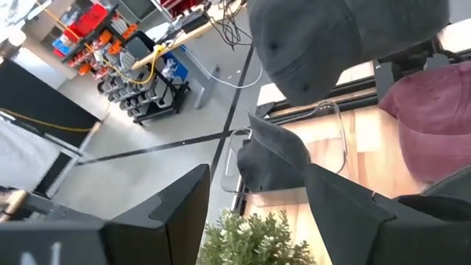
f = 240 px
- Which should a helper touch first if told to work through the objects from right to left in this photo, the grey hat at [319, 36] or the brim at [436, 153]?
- the brim
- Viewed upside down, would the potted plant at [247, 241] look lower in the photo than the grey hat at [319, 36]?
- no
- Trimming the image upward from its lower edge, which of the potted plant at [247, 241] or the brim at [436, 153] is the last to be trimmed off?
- the brim
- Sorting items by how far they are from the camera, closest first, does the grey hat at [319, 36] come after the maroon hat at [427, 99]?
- no
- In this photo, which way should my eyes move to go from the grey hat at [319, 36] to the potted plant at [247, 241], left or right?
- left
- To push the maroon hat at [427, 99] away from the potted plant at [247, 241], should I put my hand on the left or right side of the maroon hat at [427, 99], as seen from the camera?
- left
